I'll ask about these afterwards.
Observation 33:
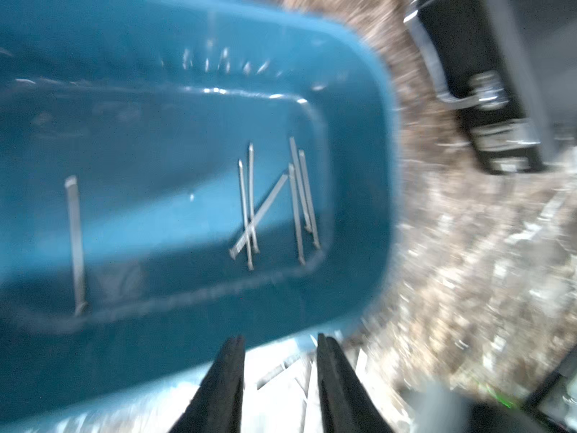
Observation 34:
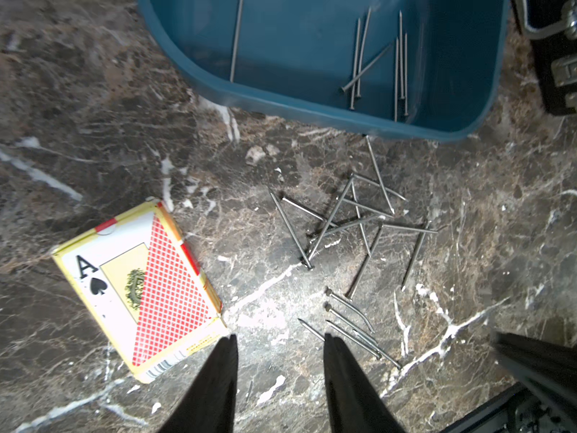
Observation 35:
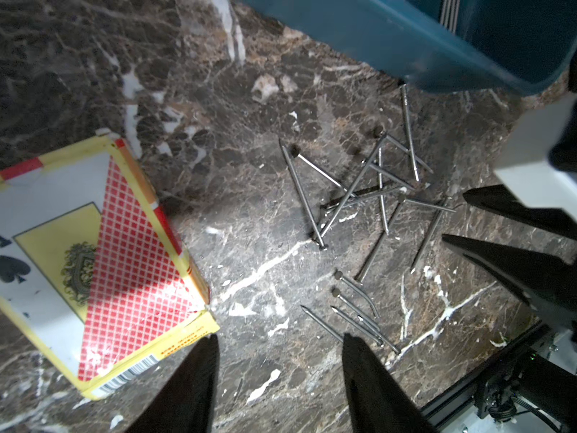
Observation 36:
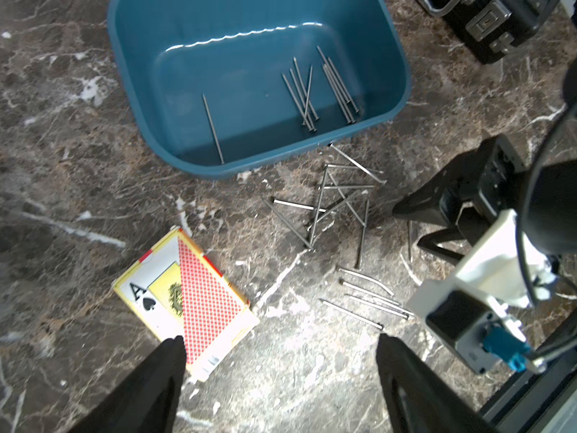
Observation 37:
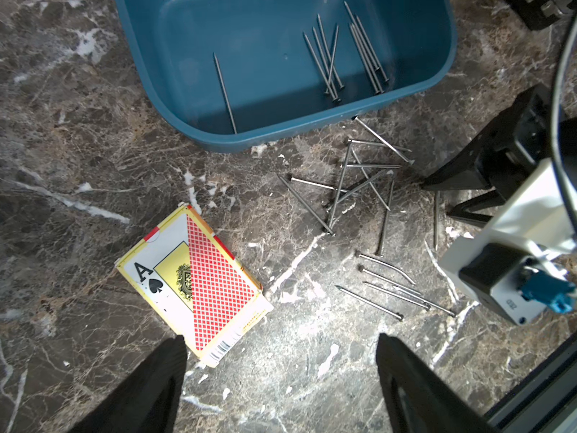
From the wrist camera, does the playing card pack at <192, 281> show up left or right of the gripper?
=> left
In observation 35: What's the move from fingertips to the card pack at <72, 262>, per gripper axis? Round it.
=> left: 9 cm, up: 2 cm and forward: 2 cm
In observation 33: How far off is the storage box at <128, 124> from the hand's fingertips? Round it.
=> roughly 15 cm
